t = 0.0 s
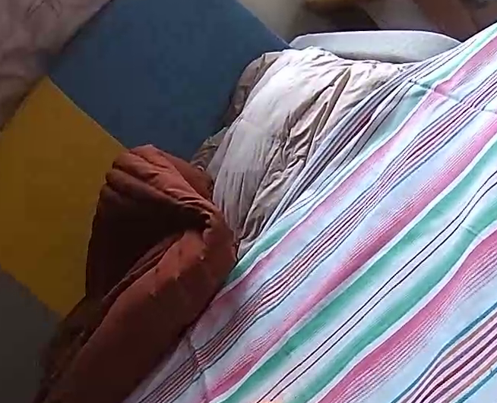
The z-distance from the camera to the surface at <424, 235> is 31 cm.
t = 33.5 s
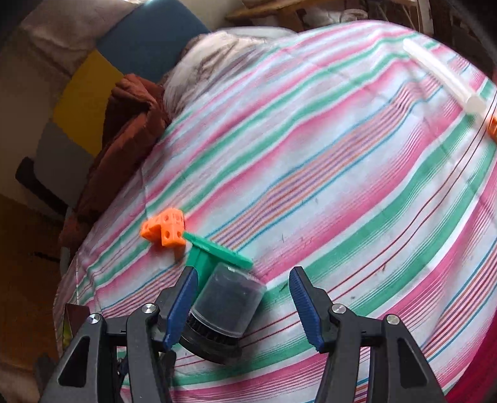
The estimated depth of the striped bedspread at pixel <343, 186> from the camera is 15 cm.
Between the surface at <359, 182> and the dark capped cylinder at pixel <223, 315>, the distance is 15 cm.
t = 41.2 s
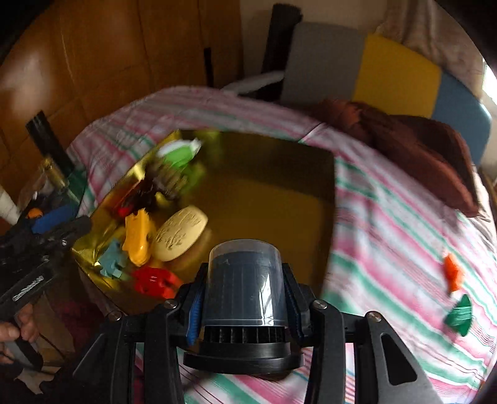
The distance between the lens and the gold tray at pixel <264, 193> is 26 cm.
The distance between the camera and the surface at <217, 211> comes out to 25 cm.
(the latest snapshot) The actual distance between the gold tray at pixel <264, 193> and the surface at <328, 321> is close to 21 cm.
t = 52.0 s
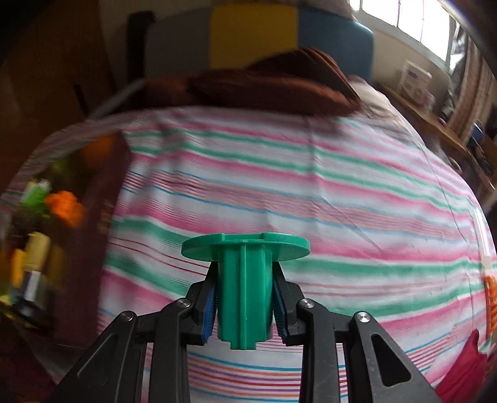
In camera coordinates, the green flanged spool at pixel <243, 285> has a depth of 9 cm.
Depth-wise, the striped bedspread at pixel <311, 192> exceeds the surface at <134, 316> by 16 cm.
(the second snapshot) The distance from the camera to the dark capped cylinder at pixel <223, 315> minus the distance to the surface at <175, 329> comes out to 4 cm.
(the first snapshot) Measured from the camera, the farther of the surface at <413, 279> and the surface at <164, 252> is the surface at <164, 252>.
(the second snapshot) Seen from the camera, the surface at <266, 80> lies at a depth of 25 cm.
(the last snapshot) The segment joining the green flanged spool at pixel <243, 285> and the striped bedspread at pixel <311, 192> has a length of 17 cm.
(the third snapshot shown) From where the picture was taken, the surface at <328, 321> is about 6 cm away.
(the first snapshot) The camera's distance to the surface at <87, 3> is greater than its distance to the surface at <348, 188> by 46 cm.
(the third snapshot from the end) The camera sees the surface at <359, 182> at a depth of 14 cm.
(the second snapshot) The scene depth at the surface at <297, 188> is 17 cm.
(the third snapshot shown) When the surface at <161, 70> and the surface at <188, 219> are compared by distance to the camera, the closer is the surface at <188, 219>.
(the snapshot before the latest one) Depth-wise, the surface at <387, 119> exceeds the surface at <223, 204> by 14 cm.
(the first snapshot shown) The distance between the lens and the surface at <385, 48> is 62 cm.
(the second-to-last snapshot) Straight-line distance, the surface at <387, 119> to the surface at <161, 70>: 104 cm.
